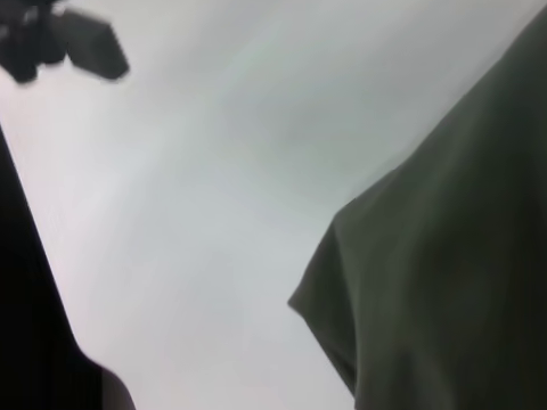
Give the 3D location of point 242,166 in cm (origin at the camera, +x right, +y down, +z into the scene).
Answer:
(-1.9, -2.3, 40.9)

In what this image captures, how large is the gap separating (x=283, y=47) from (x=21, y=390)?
362 mm

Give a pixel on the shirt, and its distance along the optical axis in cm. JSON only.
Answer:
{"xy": [509, 257], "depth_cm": 26.0}

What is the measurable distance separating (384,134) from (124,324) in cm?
19.1

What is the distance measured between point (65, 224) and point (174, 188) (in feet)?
0.316

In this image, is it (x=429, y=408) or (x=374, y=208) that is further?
(x=374, y=208)

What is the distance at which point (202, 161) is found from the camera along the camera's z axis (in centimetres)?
42.8

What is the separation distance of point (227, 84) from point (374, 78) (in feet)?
0.349

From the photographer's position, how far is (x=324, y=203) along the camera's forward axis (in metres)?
0.366

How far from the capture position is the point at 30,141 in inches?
21.15

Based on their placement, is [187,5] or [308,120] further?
[187,5]

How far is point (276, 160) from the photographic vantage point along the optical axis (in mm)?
396

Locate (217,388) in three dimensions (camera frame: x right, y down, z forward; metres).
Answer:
(-0.029, 0.096, 0.364)

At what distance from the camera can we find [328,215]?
0.362 metres

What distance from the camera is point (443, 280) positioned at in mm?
259

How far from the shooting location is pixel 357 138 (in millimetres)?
367

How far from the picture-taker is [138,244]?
43.3 cm

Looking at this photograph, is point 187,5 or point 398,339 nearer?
point 398,339
